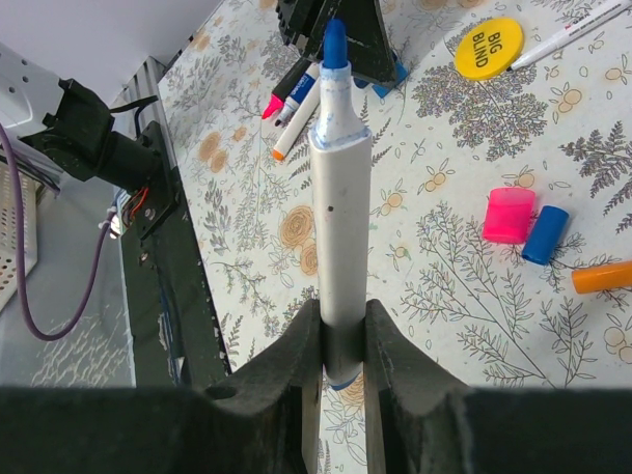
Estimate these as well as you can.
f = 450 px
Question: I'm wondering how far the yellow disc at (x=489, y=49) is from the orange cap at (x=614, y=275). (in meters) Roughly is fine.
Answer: 0.19 m

